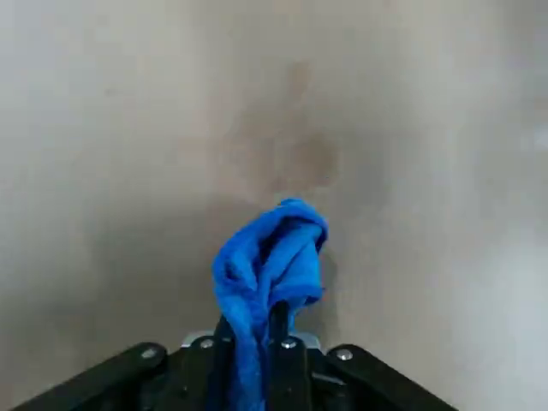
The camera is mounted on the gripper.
From the camera, point (86, 208) is more distant than point (194, 351) by 7.4 centimetres.
From the lens, point (162, 128) is about 19.3 centimetres away.
The depth of point (159, 52) is 19.5 centimetres.
The estimated depth of point (370, 287) from the camera is 23.1 centimetres.
The Euclidean distance from point (86, 208) to point (234, 344) measures 11.7 centimetres.
The nearer to the camera, of point (234, 344) and point (210, 263), is point (234, 344).
